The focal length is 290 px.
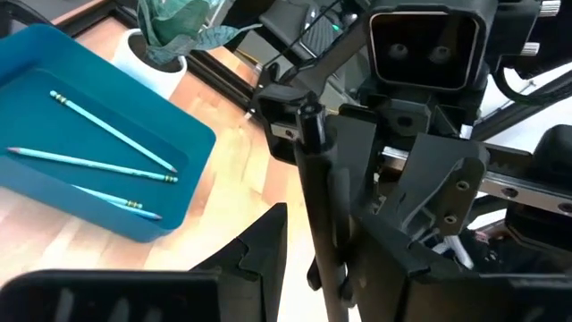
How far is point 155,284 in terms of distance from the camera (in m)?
0.035

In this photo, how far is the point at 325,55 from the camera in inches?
21.39

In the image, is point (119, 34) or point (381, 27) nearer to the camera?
point (381, 27)

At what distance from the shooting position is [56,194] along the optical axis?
29.8 centimetres

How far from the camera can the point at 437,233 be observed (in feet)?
0.487

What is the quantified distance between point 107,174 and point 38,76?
16.5 cm

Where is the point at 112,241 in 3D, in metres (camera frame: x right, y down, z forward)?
(-0.209, 0.091, 0.340)

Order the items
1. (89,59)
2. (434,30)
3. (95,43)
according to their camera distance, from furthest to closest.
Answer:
1. (95,43)
2. (89,59)
3. (434,30)

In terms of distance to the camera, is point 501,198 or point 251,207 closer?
point 501,198

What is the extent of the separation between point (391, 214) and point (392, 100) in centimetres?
6.2

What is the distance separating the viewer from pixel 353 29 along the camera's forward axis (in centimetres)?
50.2

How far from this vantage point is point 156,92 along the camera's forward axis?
0.451m

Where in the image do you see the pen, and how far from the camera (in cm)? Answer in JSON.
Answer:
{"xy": [323, 206], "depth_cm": 8.3}

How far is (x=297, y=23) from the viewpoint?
3.254 feet

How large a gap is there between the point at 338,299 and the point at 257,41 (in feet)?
2.855

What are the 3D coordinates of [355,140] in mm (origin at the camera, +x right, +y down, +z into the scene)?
(33, -12, 144)

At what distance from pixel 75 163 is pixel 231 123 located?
0.968 ft

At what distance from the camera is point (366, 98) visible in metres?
0.159

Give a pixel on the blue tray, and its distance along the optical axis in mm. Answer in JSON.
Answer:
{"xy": [193, 142], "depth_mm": 463}
